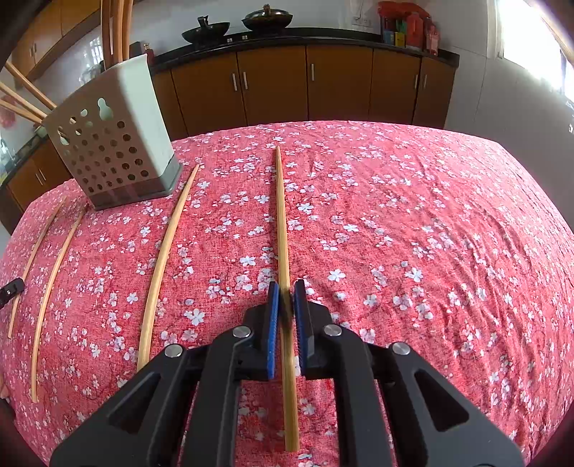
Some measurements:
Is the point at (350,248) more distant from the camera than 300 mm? no
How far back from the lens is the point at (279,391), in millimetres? I'd estimate 92 mm.
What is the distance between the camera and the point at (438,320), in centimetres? The camera is 10.6 cm from the point at (438,320).
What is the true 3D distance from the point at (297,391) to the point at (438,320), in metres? Just about 0.094 m.
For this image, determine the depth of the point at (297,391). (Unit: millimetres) Estimated at 92 mm.
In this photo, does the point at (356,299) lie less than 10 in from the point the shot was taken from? yes
